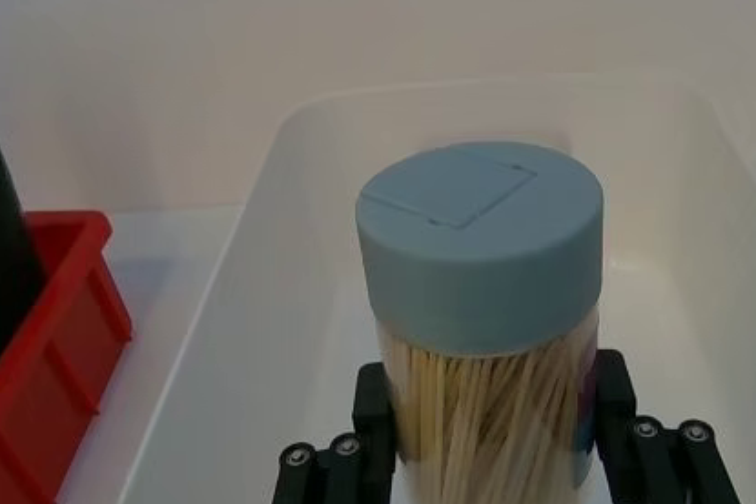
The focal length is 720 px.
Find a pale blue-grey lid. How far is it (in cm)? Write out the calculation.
Pixel: (481, 237)
Edge pixels: (361, 248), (602, 248)
Apparent size = 602 − 361 = 241 px
True size ≈ 4.2 cm
Depth = focal length × true size / apparent size = 720 × 4.2 / 241 = 12.5 cm
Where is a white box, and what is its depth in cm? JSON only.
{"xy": [724, 324], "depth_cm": 29.4}
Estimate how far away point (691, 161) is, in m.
0.32
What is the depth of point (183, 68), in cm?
41.2
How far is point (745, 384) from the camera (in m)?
0.27
